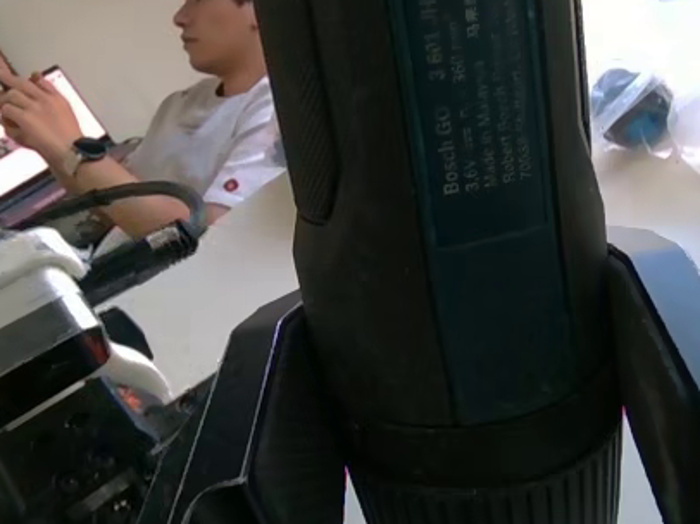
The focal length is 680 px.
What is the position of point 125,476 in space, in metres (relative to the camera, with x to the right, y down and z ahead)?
(-0.062, 0.059, 0.193)

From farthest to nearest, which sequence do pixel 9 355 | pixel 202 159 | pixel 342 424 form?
1. pixel 202 159
2. pixel 9 355
3. pixel 342 424

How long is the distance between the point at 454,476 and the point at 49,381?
139mm

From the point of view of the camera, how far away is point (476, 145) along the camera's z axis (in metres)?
0.063

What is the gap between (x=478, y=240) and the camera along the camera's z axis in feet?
0.217

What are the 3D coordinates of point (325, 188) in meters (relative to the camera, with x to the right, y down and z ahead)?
(-0.002, -0.007, 0.069)

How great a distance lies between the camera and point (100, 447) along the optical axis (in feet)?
0.636

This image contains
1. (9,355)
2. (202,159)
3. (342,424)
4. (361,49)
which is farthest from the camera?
(202,159)

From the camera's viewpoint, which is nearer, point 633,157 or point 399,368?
point 399,368

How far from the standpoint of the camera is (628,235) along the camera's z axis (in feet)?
0.265

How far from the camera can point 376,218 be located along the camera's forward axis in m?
0.067

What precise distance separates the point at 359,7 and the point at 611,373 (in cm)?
4.9

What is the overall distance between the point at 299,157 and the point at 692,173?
0.336 metres

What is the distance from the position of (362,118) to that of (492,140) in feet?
0.041

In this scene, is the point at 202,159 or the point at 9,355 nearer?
the point at 9,355

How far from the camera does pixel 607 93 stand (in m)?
0.431

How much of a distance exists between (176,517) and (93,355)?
0.445ft

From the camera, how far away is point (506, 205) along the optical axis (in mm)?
65

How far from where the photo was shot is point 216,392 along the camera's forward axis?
73mm

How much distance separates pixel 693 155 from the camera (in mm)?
356

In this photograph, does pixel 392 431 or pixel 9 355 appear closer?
pixel 392 431

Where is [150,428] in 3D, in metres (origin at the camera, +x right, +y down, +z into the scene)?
(-0.058, 0.049, 0.206)

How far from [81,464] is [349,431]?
0.136 metres
